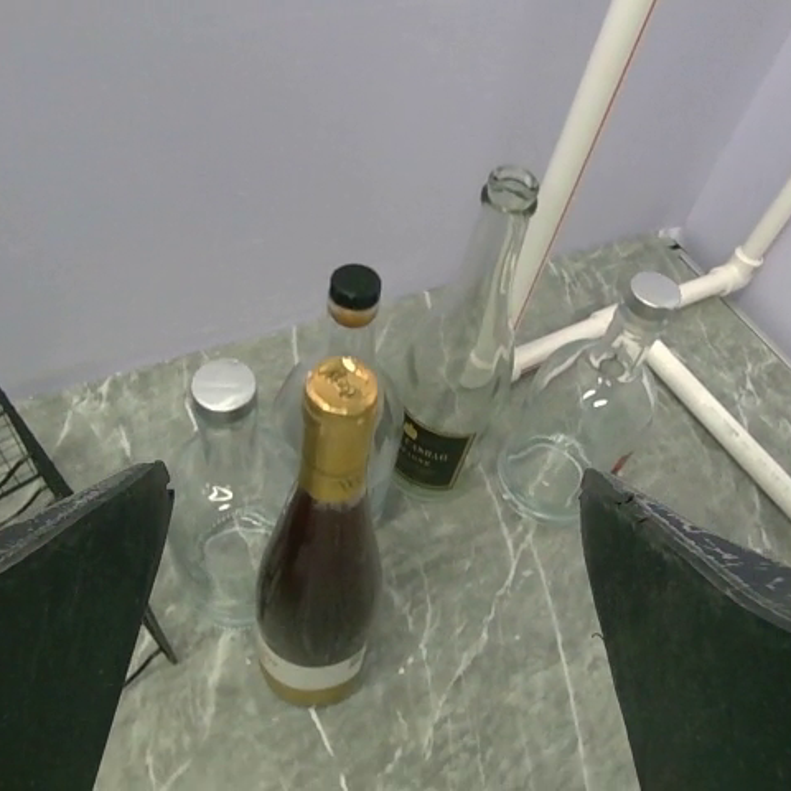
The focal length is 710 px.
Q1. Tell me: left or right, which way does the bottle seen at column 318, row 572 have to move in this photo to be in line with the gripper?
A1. Right.

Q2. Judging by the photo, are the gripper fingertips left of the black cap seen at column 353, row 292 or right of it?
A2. Right.

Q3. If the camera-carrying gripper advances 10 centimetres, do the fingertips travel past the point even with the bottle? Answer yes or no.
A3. Yes.

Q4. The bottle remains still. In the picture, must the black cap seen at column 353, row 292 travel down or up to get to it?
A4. Down.

